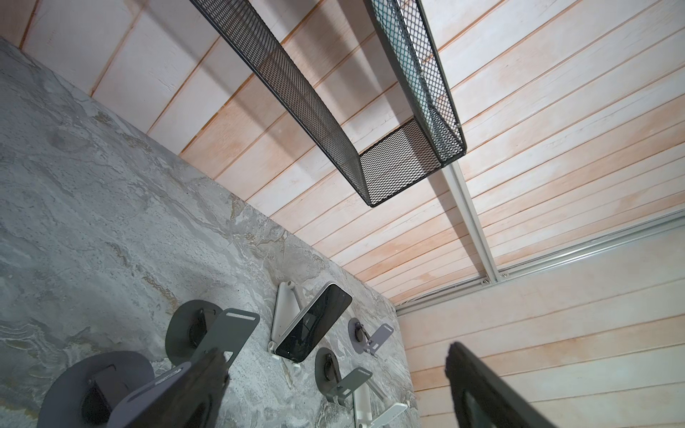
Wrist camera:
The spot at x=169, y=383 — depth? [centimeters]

20.6 centimeters from the camera.

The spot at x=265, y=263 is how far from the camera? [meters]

I'd estimate 0.477 meters.

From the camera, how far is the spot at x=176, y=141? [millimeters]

About 394 millimeters from the camera.

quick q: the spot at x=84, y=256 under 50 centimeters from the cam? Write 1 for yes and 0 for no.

1

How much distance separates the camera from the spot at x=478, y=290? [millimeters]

Depth: 873 millimeters.

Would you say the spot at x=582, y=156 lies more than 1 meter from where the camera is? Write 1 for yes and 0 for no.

0

